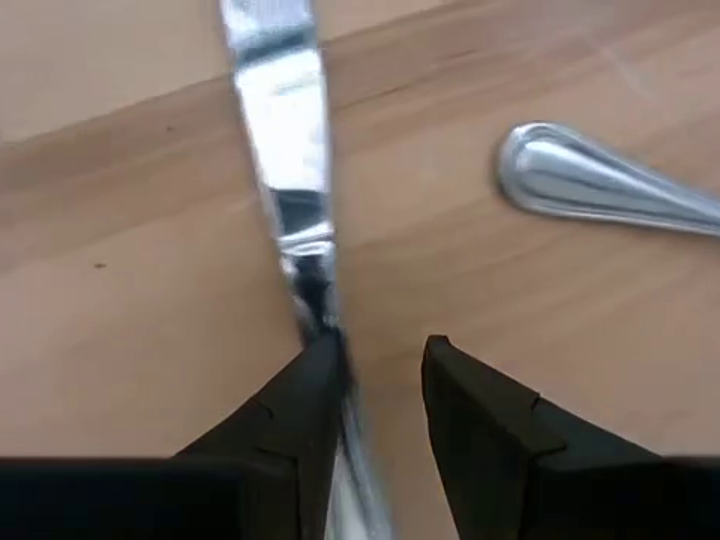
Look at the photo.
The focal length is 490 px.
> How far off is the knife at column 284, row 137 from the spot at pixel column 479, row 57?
51 millimetres
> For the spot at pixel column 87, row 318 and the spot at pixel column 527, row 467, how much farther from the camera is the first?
44 millimetres
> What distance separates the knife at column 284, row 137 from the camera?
109 millimetres
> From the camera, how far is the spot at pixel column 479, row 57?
118 millimetres
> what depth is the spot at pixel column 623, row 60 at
125 millimetres
